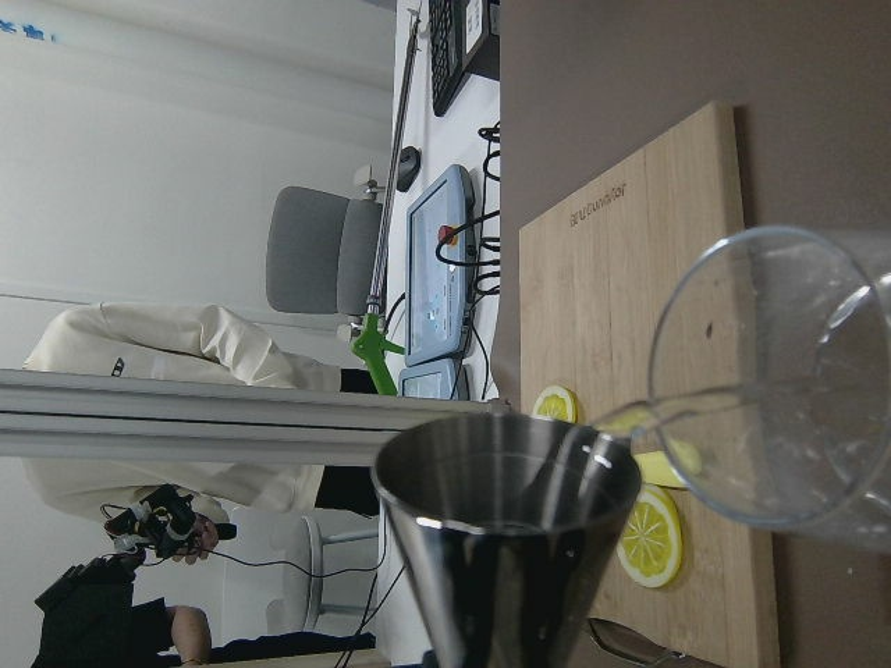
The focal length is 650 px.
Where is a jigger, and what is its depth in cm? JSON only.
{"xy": [487, 578], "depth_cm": 17.9}
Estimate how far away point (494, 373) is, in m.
0.646
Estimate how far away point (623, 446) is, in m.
0.223
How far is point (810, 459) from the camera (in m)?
0.154
